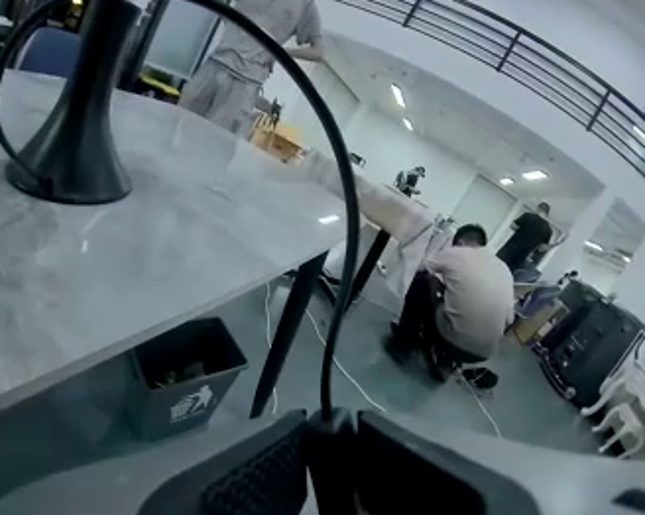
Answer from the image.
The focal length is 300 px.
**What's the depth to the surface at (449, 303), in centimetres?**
About 142.1 cm

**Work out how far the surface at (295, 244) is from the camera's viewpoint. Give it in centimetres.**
About 29.2 cm

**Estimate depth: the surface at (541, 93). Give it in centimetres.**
About 317.2 cm

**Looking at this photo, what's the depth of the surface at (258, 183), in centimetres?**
About 42.6 cm

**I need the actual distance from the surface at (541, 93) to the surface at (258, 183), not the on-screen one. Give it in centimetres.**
About 457.8 cm

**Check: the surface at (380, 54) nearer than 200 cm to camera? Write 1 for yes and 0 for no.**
0

